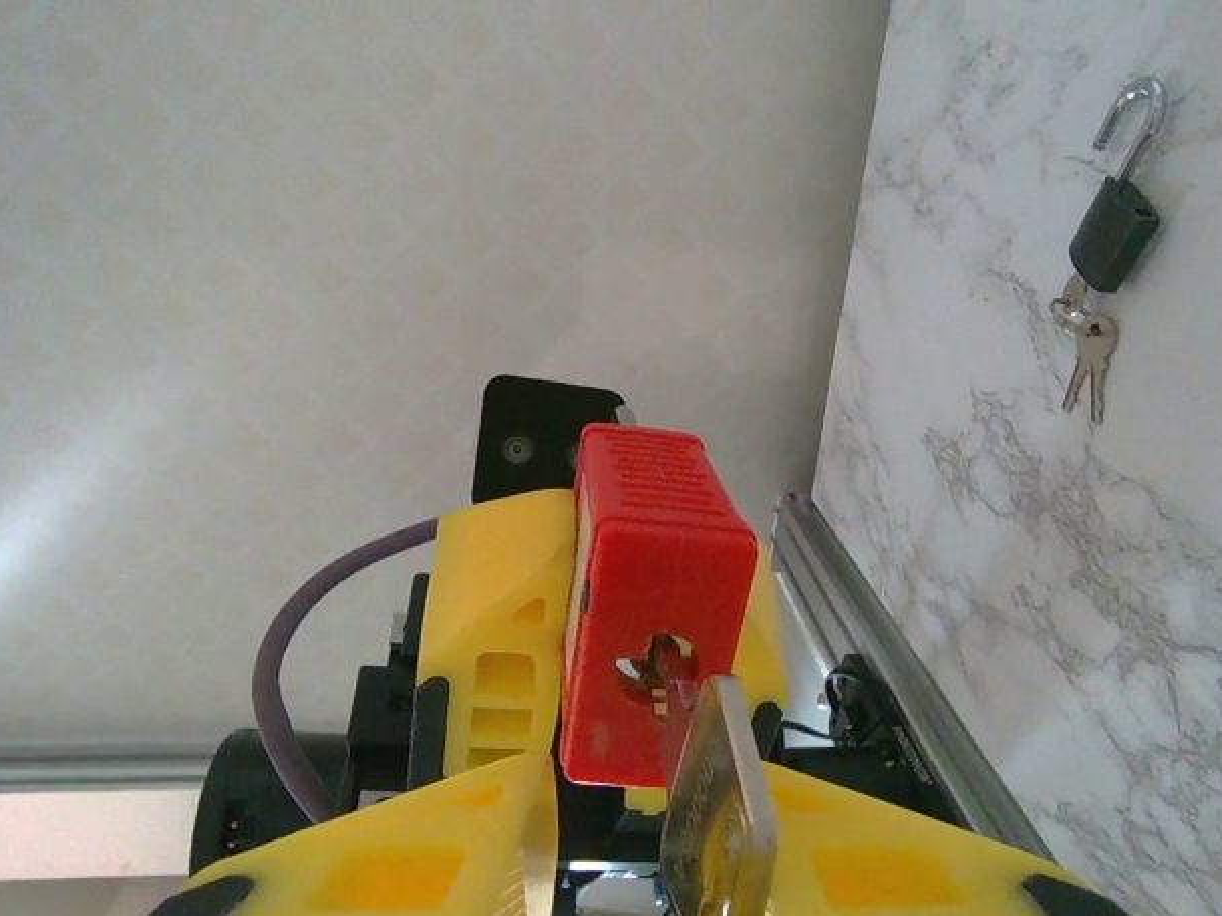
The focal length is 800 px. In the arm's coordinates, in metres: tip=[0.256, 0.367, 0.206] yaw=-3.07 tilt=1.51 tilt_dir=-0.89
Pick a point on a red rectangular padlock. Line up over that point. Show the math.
Red rectangular padlock: at (659, 554)
Spot straight below the gripper: right of the image
Error right in the image ≈ 0.012 m (measured parallel to the ground, though from here the point appears left of the landing spot)
Error up in the image ≈ 0.026 m
Image right, in the arm's axes = (cos(yaw), sin(yaw)) = (cos(-3.07), sin(-3.07)) = (-0.997, -0.072)
Image up, in the arm's axes = (-sin(yaw), cos(yaw)) = (0.072, -0.997)
Move = error right × image right + error up × image up = 0.012 × (-0.997, -0.072) + 0.026 × (0.072, -0.997) = (-0.010, -0.027) m
New position = tip + move = (0.256, 0.367) + (-0.010, -0.027) = (0.246, 0.340) m
Distance to move = √((-0.010)² + (-0.027)²) = 0.029 m
Already lined up (within 0.02 m)? 0.029 ≥ 0.02, so no
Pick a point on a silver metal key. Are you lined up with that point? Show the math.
Silver metal key: at (719, 816)
Spot straight below the gripper: right of the image
Error right in the image ≈ 0.023 m (measured parallel to the ground, though from here the point appears left of the landing spot)
Error up in the image ≈ -0.005 m
Image right, in the arm's axes = (cos(yaw), sin(yaw)) = (cos(-3.07), sin(-3.07)) = (-0.997, -0.072)
Image up, in the arm's axes = (-sin(yaw), cos(yaw)) = (0.072, -0.997)
Move = error right × image right + error up × image up = 0.023 × (-0.997, -0.072) + (-0.005) × (0.072, -0.997) = (-0.023, 0.003) m
New position = tip + move = (0.256, 0.367) + (-0.023, 0.003) = (0.233, 0.370) m
Distance to move = √((-0.023)² + 0.003²) = 0.023 m
Lined up (within 0.02 m)? 0.023 ≥ 0.02, so no
